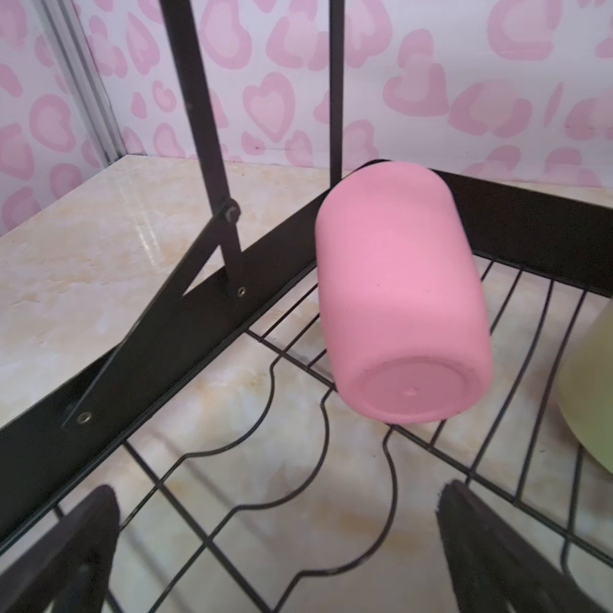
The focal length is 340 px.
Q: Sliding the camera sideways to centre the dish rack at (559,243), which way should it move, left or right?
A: Right.
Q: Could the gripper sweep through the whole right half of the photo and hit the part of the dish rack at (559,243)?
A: Yes.
